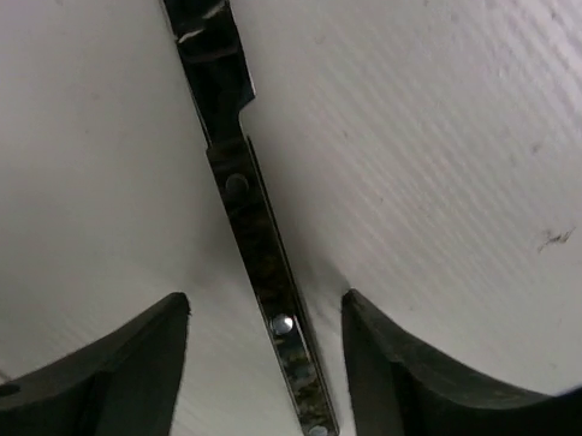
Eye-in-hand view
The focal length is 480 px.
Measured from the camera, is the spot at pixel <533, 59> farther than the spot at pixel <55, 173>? No
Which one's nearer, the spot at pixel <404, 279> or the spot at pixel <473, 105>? The spot at pixel <473, 105>
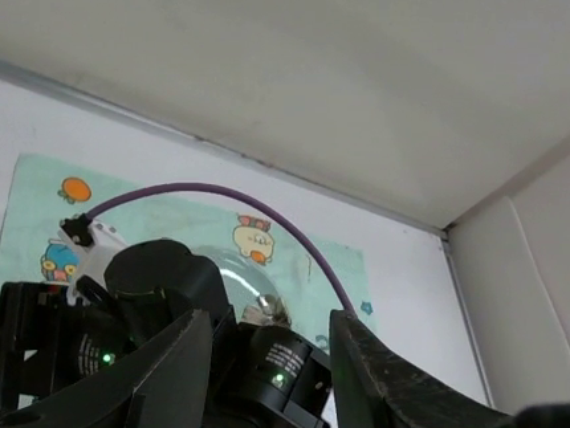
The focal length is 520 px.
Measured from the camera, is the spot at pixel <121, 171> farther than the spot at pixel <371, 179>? No
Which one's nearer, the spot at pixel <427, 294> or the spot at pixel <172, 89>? The spot at pixel <172, 89>
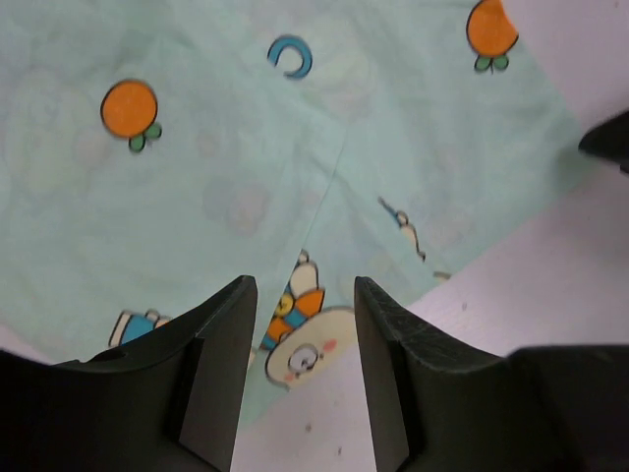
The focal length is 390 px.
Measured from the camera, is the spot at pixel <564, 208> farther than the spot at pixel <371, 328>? Yes
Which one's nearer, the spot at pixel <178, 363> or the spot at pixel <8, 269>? The spot at pixel <178, 363>
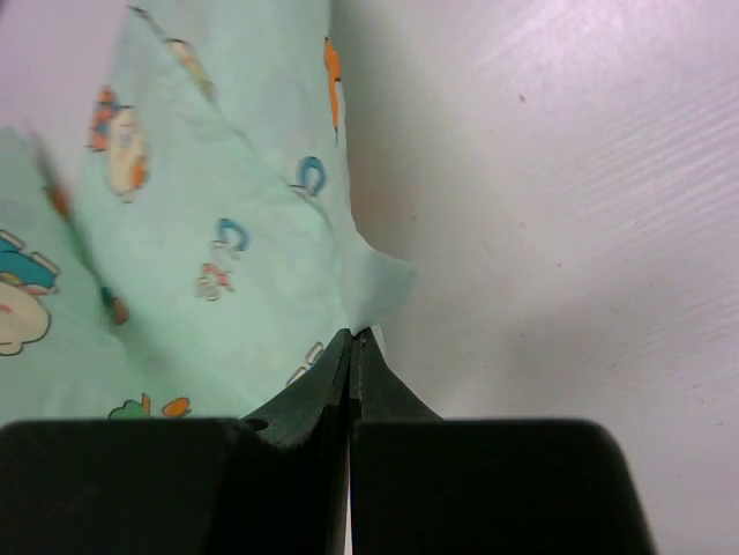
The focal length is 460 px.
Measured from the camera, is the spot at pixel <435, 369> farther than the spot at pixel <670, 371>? Yes
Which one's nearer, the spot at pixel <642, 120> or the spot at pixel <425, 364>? The spot at pixel <642, 120>
